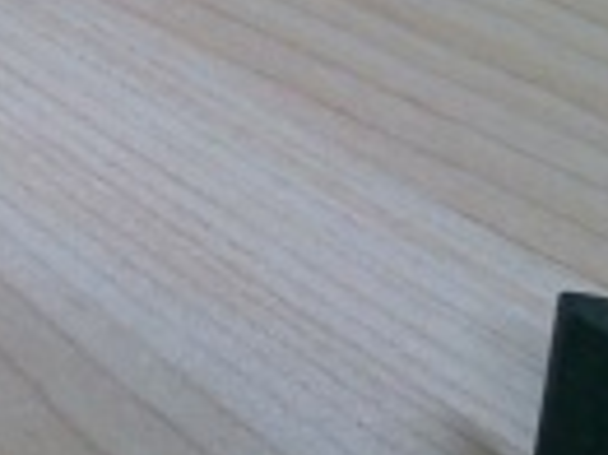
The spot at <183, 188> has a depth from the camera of 12.3cm.
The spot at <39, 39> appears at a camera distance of 13.1cm.
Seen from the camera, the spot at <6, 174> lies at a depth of 11.9cm.
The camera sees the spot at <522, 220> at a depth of 12.9cm.
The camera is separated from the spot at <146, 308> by 11.3cm.
